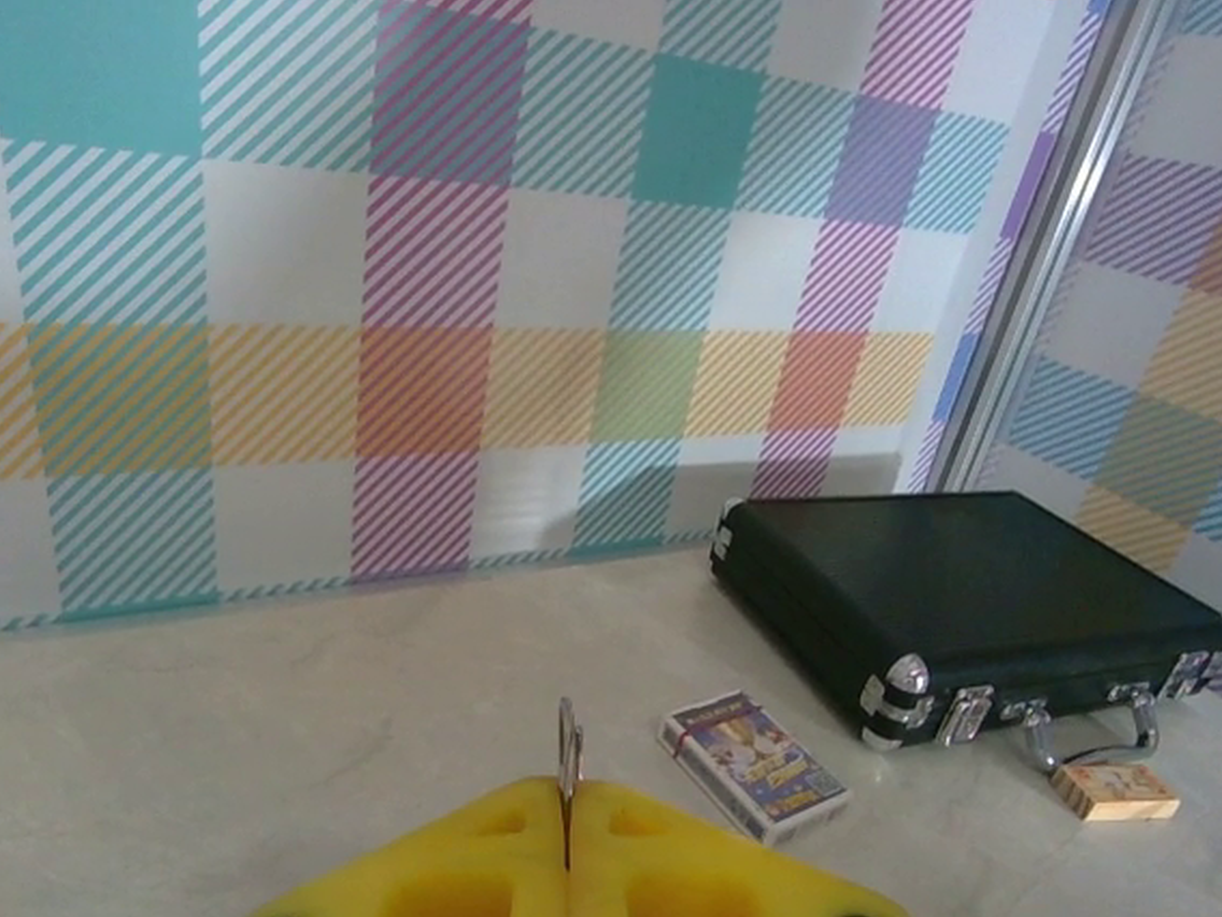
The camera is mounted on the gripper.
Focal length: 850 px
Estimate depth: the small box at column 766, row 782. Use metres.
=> 0.428 metres.
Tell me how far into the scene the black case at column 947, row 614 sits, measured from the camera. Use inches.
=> 20.0 inches.
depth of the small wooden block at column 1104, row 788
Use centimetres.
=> 46.7 centimetres.
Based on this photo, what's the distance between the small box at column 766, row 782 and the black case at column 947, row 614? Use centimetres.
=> 16.9 centimetres.
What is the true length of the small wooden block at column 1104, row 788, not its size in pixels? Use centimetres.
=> 6.5 centimetres.
